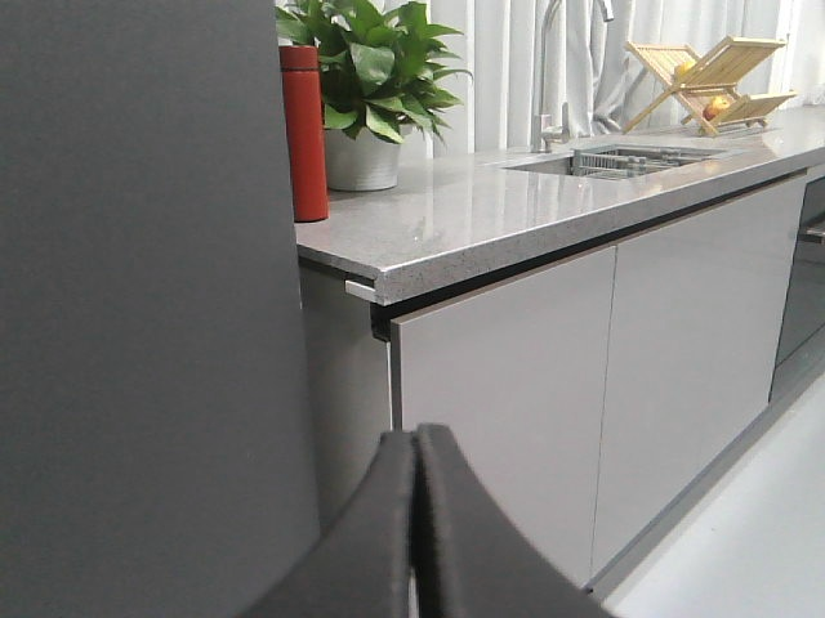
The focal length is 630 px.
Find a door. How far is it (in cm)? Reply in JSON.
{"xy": [142, 296], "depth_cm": 55.7}
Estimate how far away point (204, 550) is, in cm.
66.5
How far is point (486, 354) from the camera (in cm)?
90.3
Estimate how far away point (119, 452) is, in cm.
57.6
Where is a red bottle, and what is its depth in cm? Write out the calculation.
Position in the image: (304, 129)
Edge pixels: (298, 45), (313, 220)
Size in the image = √((313 − 298)² + (220 − 45)²) = 176 px
True size ≈ 23.8 cm
Distance from the camera = focal length × true size / size in the image = 630 × 23.8 / 176 = 85.2 cm
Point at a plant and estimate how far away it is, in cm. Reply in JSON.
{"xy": [368, 71], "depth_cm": 101.9}
